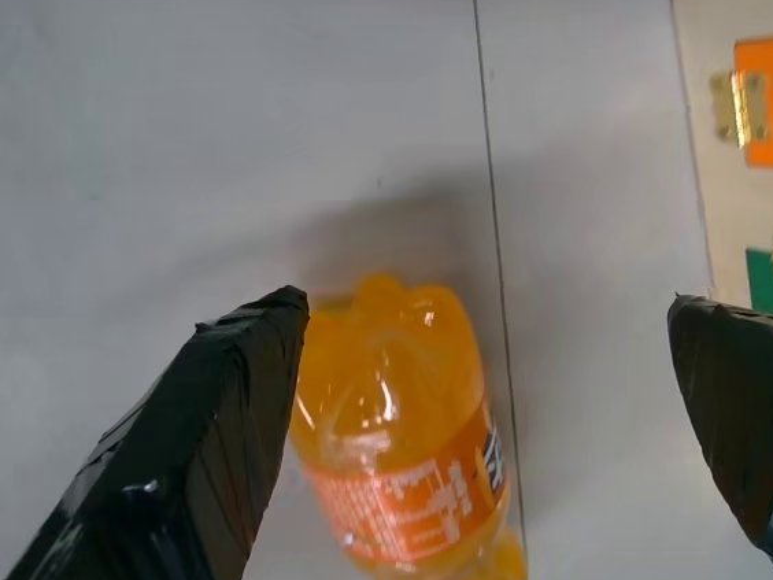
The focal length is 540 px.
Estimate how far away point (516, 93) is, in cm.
17.0
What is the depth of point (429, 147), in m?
0.160
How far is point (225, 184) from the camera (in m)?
0.132
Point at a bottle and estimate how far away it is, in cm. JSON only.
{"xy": [394, 433], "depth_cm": 12.9}
